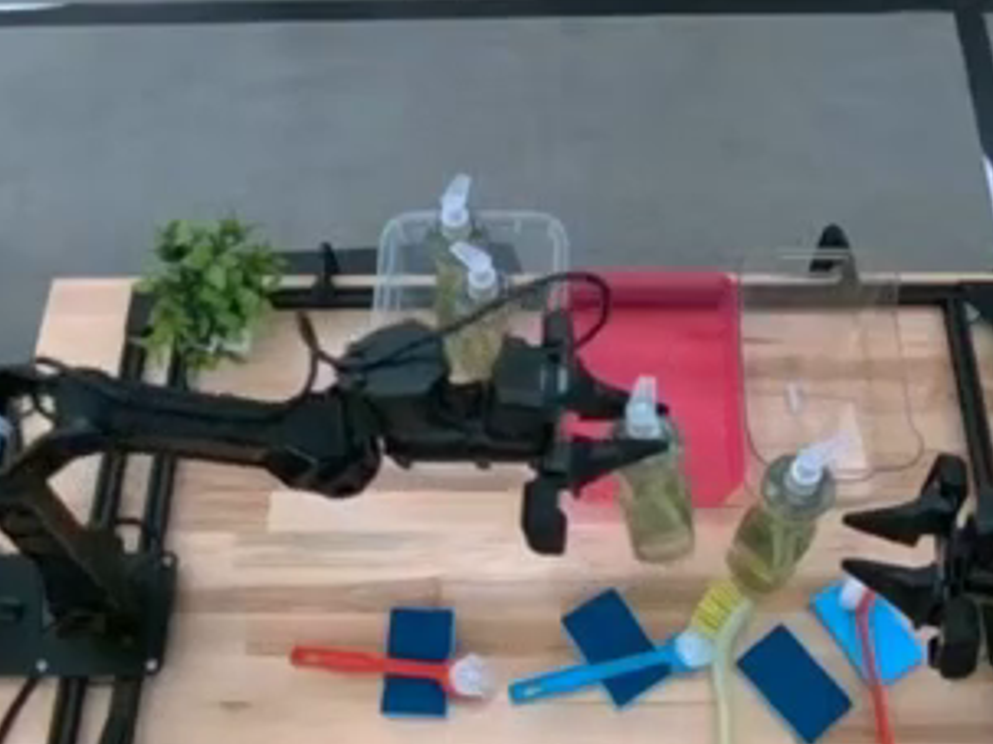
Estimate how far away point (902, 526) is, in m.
0.878
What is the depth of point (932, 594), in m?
0.810
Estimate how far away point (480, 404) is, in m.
0.769
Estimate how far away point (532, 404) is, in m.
0.711
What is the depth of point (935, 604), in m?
0.812
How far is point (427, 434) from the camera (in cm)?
77.2
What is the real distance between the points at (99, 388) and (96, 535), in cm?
26.7
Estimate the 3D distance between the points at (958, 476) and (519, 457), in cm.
37.9
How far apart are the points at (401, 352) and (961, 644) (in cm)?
46.6
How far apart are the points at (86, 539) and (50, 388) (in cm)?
25.1
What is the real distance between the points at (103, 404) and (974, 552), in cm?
65.7
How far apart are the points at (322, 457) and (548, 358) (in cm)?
18.5
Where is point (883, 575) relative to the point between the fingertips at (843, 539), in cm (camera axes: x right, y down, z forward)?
2.4, 2.6, -2.9
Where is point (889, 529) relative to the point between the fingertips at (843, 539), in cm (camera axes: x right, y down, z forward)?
4.4, -0.7, 1.8
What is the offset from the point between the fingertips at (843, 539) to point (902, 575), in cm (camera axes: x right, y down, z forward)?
3.8, 2.6, -3.4
